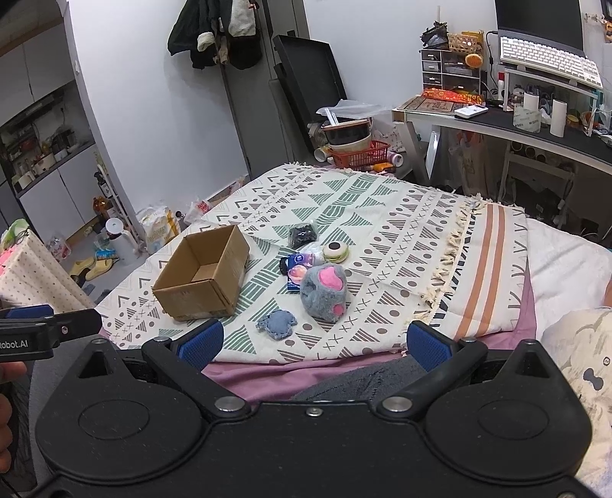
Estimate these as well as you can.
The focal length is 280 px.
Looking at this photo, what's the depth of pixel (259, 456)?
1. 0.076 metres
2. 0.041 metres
2
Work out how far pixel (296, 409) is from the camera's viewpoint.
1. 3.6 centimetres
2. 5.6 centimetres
2
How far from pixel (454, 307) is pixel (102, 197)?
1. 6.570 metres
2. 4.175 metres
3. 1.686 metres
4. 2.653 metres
4
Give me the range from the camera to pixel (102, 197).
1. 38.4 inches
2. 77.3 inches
2
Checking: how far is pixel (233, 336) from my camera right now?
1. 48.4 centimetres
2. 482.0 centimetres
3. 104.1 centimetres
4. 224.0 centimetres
1
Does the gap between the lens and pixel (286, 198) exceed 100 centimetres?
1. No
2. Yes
1
